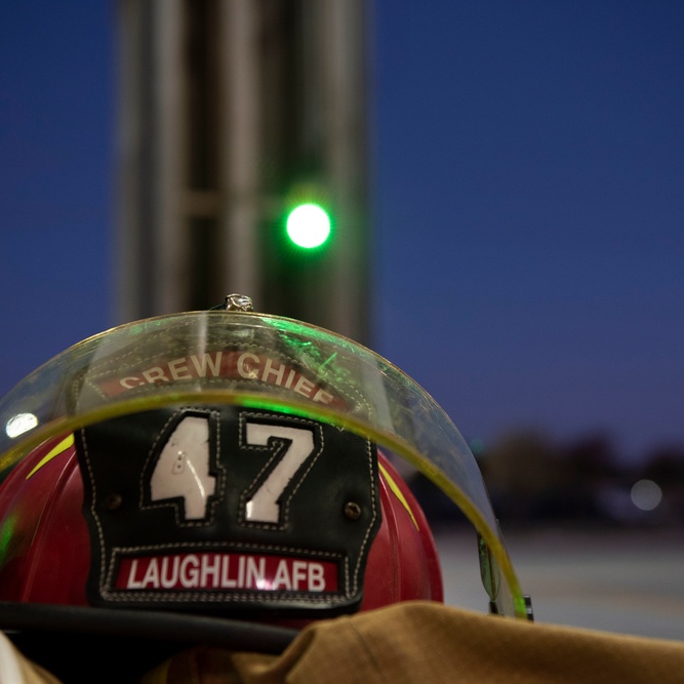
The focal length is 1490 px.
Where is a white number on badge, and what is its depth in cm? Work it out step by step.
Pixel: (198, 456)
Edges: (153, 473), (315, 450)
Span in the image = √((315 - 153)² + (473 - 450)²) = 164 px
Physical span ≈ 7.2 cm
Distance = focal length × physical span / span in the image = 1490 × 7.2 / 164 = 65.4 cm
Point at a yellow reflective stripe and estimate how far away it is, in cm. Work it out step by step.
Pixel: (398, 494)
Edges: (379, 464), (417, 528)
Span in the image = √((417 - 379)² + (528 - 464)²) = 74 px
Physical span ≈ 3.9 cm
Distance = focal length × physical span / span in the image = 1490 × 3.9 / 74 = 78.5 cm
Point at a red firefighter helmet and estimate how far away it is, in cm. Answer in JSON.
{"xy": [214, 479], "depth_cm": 66.0}
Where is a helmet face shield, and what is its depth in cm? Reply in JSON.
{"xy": [246, 413], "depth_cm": 68.0}
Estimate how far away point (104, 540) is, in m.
0.648
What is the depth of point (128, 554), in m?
0.646
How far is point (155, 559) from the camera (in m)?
0.647
